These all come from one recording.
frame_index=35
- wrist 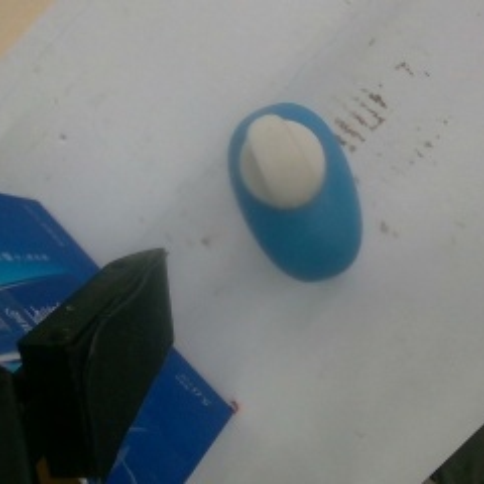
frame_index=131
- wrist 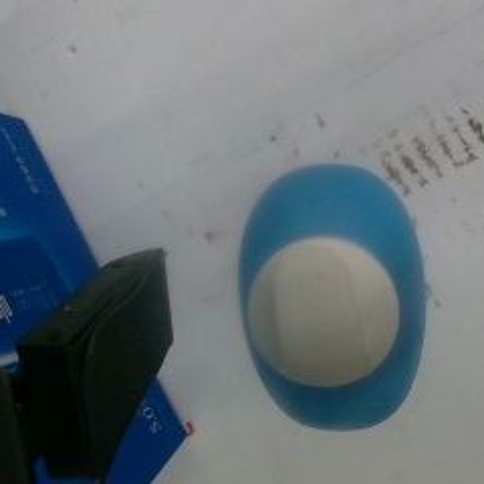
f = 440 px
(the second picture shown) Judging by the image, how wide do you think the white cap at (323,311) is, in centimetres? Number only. 3.1
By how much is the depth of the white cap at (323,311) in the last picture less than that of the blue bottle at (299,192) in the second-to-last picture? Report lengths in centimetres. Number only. 8.0
